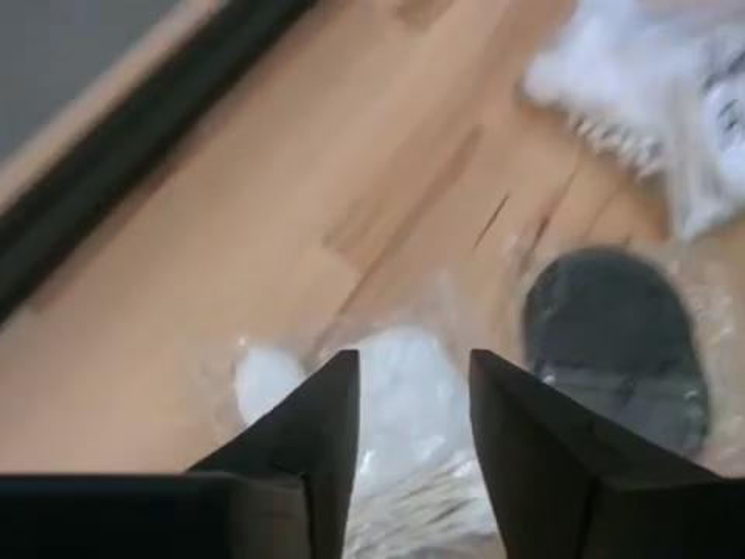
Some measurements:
What translation of the gripper, in its own frame, lands the fingertips on the white lumpy packet seen at (x=396, y=387) (centimetres)? Answer: Left by 0.3 centimetres, then down by 3.4 centimetres, then forward by 4.8 centimetres
